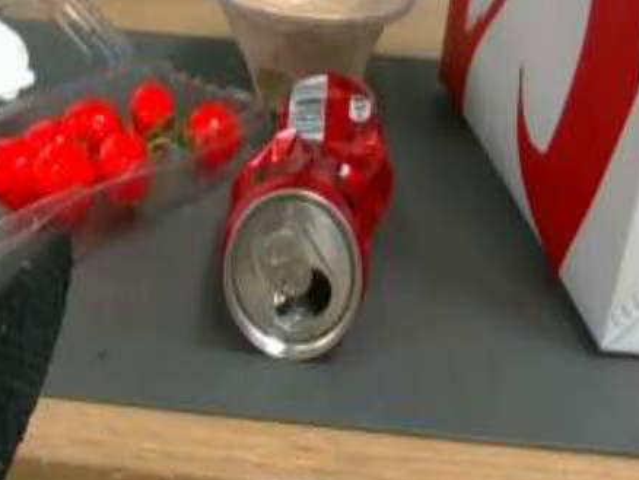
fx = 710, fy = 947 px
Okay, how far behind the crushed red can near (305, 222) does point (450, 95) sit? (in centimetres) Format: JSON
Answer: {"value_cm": 25.7}
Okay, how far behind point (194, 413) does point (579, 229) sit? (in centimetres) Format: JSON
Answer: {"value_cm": 5.8}
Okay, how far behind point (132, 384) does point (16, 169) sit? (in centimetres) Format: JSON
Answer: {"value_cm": 6.7}
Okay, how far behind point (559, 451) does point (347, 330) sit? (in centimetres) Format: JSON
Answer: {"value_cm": 4.2}
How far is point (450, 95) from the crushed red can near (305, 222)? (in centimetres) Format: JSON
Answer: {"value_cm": 28.6}
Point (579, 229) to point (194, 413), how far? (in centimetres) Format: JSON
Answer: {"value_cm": 17.7}
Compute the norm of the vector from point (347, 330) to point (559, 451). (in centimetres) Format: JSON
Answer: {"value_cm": 9.0}
